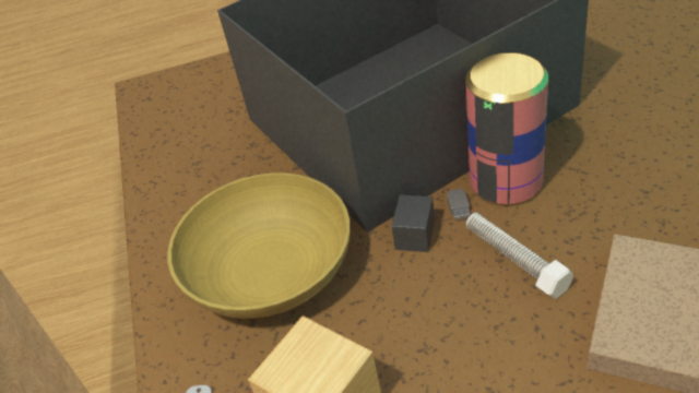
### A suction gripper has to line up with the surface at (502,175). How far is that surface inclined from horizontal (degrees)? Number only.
90

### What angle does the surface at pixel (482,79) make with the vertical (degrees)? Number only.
90

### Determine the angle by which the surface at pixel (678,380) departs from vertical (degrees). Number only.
0

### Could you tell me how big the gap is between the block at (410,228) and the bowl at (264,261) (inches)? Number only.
1.4

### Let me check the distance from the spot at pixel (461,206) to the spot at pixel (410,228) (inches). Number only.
2.5

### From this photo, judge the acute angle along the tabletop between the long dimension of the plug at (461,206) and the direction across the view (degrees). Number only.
84

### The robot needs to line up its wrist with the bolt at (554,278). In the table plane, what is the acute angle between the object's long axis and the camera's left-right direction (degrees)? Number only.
53

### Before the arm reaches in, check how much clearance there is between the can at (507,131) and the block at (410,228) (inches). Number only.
1.8

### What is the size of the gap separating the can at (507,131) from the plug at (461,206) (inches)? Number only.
0.3

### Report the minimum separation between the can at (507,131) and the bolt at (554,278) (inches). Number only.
1.1

